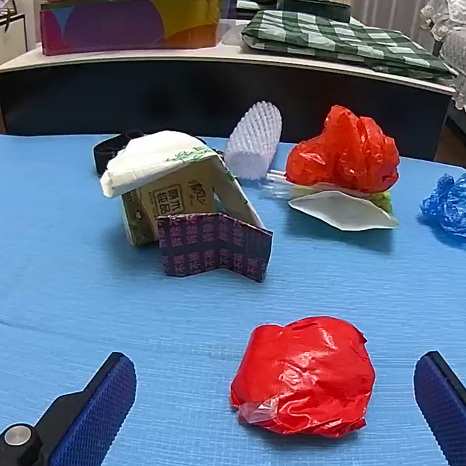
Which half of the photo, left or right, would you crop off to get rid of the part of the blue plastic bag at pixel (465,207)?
Right.
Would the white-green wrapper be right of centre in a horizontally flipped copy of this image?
No.
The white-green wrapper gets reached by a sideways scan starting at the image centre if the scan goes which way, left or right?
Right.
